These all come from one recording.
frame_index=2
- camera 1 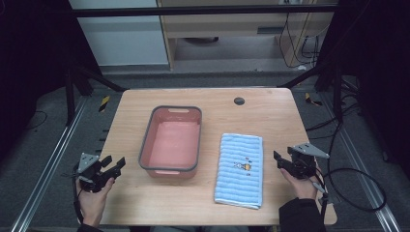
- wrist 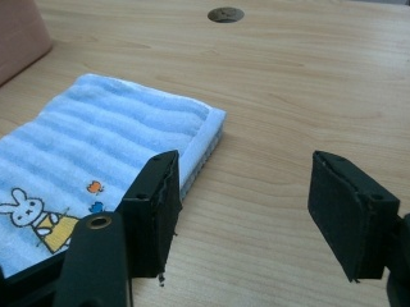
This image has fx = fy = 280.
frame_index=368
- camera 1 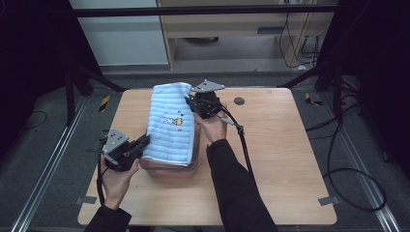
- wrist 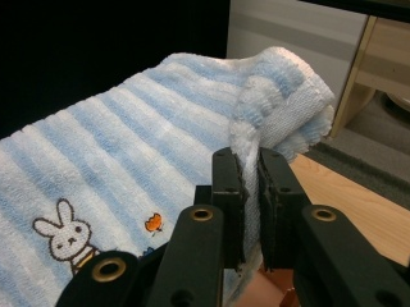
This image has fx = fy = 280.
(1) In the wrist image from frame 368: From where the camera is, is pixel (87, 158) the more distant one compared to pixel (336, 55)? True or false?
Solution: False
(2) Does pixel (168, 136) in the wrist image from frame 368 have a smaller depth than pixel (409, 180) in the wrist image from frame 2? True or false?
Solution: True
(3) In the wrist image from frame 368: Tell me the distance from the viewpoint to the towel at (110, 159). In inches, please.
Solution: 5.6
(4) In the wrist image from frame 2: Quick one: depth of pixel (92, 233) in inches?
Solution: 2.5
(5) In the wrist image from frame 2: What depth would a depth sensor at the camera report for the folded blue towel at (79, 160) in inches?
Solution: 7.9
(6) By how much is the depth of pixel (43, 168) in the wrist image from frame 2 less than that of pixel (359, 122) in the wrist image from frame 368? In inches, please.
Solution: 52.3
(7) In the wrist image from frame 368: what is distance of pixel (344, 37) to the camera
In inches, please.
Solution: 44.9
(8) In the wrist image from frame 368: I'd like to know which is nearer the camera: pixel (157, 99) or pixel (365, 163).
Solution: pixel (157, 99)
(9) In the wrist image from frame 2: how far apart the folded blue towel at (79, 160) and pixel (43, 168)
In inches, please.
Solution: 0.9
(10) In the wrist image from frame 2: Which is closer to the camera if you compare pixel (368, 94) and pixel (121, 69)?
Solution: pixel (368, 94)
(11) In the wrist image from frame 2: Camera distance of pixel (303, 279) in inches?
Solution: 5.9
